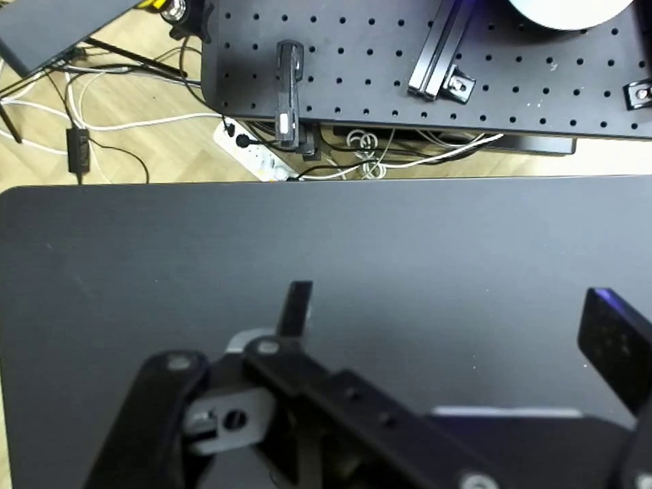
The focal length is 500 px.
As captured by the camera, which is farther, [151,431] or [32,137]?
[32,137]

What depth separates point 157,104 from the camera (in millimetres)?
1365

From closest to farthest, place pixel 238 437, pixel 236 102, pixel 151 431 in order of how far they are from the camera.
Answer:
pixel 151 431 < pixel 238 437 < pixel 236 102

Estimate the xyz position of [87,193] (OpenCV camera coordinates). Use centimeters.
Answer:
(-27.4, -5.8, 59.4)

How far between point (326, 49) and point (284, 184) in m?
0.16

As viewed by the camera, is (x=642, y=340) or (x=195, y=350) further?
(x=195, y=350)

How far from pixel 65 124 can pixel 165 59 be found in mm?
337

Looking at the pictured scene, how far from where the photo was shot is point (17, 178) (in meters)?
1.44

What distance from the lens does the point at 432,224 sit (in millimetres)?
541

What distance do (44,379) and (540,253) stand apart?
1.991ft

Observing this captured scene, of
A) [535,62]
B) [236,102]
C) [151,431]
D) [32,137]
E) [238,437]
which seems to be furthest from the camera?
[32,137]

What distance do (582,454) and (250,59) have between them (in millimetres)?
564

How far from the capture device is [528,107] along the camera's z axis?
527 millimetres

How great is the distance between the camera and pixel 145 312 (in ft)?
1.97

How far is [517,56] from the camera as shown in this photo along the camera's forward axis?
1.714ft

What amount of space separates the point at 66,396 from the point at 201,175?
831 millimetres

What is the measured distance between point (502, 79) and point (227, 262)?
1.198ft

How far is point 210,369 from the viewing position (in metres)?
0.11

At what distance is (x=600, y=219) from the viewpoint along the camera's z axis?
0.52 meters

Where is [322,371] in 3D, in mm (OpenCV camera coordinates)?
(-1, 27, 105)

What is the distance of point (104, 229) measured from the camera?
0.60 meters

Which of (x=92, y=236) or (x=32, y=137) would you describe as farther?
(x=32, y=137)

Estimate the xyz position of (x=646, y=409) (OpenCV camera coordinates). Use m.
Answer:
(0.058, 0.030, 0.086)
